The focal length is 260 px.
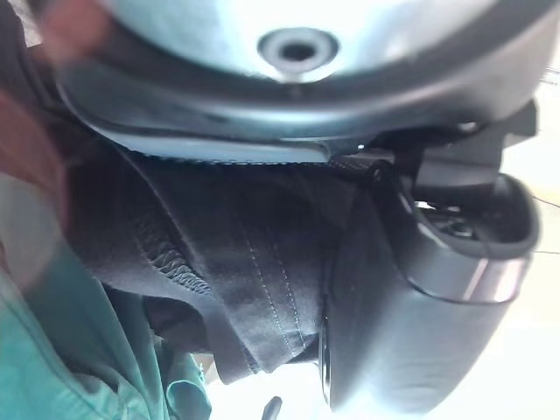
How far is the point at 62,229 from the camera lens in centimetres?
7.5

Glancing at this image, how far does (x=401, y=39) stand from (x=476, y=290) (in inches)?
1.75

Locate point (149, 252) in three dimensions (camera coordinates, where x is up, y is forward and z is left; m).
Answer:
(-0.008, 0.077, 0.042)

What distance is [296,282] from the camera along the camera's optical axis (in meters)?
0.079

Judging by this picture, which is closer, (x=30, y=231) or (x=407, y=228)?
(x=407, y=228)

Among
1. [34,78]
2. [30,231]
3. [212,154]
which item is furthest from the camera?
[30,231]

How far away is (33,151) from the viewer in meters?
0.084

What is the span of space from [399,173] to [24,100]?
0.383 feet

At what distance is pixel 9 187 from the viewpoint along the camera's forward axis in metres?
0.094

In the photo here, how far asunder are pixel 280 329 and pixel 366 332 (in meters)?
0.034

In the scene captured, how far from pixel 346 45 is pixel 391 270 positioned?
4.0cm

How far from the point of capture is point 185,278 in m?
0.081

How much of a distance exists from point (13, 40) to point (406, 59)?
0.383 feet

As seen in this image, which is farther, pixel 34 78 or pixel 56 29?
pixel 34 78

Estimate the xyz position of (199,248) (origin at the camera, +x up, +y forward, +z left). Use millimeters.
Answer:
(-7, 73, 26)

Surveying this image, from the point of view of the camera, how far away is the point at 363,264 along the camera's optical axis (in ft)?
0.201

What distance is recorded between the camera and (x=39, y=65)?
82mm

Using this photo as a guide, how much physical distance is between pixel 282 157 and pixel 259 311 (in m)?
0.048

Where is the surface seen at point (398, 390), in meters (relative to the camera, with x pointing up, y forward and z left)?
(-0.041, 0.064, -0.026)

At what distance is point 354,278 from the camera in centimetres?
6.4

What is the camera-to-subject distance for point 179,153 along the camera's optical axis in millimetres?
61

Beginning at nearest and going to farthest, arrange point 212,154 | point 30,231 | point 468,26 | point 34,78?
point 468,26 < point 212,154 < point 34,78 < point 30,231

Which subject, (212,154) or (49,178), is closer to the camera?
(212,154)
